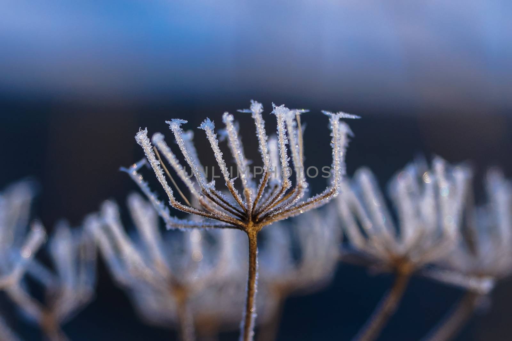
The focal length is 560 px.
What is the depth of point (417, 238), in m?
0.149
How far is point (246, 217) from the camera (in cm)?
10.7
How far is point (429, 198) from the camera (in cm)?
14.7
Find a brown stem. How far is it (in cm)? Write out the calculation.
Pixel: (250, 289)
Endpoints: (248, 340), (253, 231)
Size in pixels = √((253 − 248)² + (340 − 231)²) = 109 px
True size ≈ 2.1 cm
Distance from the camera = focal length × true size ÷ size in pixels = 560 × 2.1 ÷ 109 = 10.8 cm
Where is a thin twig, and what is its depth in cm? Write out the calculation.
Pixel: (171, 177)
Endpoints: (153, 147), (189, 205)
Size in pixels = √((189 − 153)² + (205 − 147)²) = 68 px
True size ≈ 1.3 cm
Distance from the camera = focal length × true size ÷ size in pixels = 560 × 1.3 ÷ 68 = 10.7 cm
